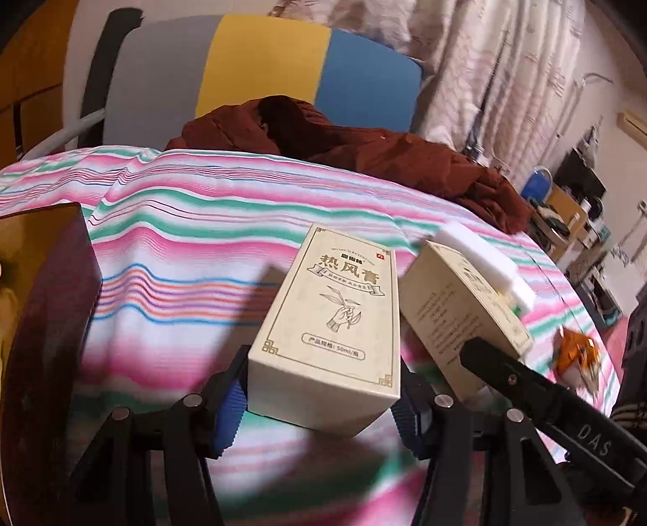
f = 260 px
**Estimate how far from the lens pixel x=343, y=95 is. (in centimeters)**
About 73.4 centimeters

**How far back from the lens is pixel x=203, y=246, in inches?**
About 6.8 inches

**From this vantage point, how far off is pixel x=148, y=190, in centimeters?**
About 19.1 centimeters

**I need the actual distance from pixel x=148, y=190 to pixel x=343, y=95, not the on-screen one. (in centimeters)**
About 76.6 centimeters

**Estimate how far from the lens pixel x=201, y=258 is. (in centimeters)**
About 16.3 centimeters

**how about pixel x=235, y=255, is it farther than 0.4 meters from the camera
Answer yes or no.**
No

